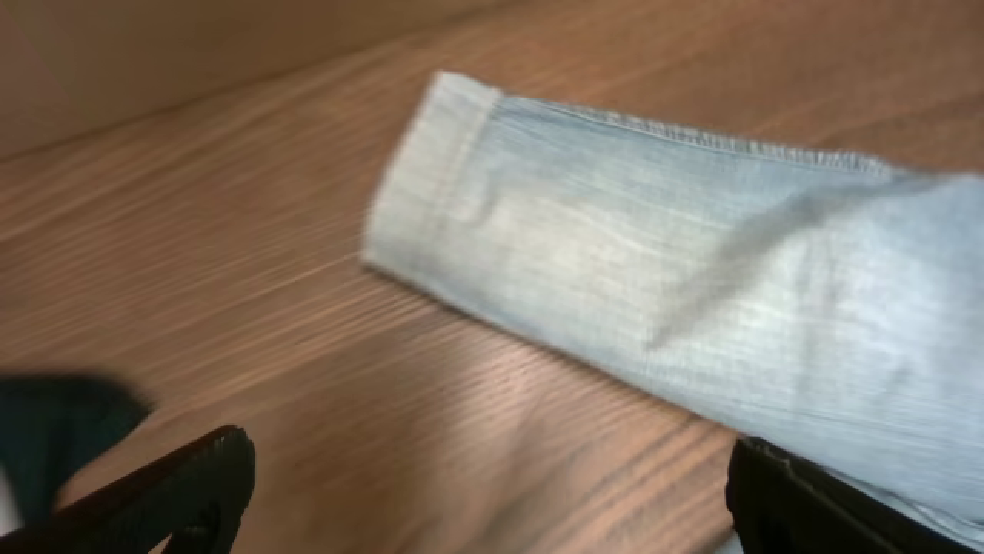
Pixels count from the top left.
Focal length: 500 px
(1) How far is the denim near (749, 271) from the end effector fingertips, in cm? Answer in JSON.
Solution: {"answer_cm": 20.7}
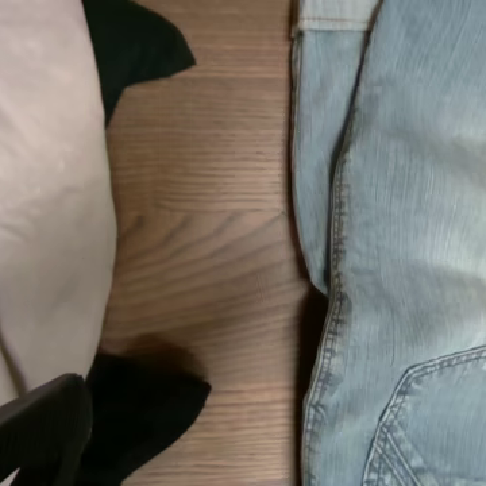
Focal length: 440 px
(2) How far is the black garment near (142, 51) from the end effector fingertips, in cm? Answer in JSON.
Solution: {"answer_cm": 25.5}
